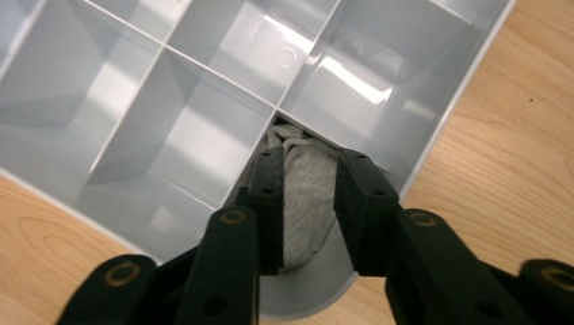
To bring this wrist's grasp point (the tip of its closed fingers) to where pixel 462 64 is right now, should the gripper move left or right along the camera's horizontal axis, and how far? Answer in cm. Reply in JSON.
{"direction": "right", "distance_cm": 6.5}

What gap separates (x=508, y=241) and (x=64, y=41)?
0.291 metres

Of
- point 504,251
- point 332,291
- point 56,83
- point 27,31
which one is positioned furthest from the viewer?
point 504,251

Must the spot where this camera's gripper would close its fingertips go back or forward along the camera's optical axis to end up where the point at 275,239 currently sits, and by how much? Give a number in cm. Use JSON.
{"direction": "back", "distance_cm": 3.6}

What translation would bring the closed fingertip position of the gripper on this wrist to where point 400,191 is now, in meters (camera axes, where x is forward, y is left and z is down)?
(0.000, -0.035, 0.005)

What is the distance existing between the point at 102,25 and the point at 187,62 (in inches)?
2.80

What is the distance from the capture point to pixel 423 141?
118 mm

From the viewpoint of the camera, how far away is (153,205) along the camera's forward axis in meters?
0.158

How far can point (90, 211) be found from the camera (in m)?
0.119

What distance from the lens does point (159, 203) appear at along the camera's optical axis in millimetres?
163

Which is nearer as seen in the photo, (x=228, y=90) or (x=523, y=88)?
(x=228, y=90)

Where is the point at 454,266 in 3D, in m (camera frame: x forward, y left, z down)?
(0.055, -0.031, 0.019)

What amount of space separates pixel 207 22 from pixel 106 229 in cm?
11.8

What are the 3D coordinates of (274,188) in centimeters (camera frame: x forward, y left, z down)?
(7.8, 0.3, 0.7)

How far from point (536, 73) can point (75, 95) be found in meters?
0.298

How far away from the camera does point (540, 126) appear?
7.48 inches

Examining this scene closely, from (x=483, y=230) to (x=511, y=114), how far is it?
78 millimetres

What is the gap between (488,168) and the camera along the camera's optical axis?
0.190 meters

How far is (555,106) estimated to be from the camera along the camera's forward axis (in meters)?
0.190

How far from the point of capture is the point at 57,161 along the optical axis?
144 millimetres

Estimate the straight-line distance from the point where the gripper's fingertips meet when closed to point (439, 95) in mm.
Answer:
69

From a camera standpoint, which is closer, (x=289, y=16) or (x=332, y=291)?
(x=332, y=291)

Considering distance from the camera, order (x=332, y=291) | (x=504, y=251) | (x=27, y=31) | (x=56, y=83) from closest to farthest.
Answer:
(x=332, y=291) → (x=27, y=31) → (x=56, y=83) → (x=504, y=251)

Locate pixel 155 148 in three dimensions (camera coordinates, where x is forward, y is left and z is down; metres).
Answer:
(0.184, 0.083, -0.009)

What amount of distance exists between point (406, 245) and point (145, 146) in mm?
156

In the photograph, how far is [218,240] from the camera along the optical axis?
0.063 metres
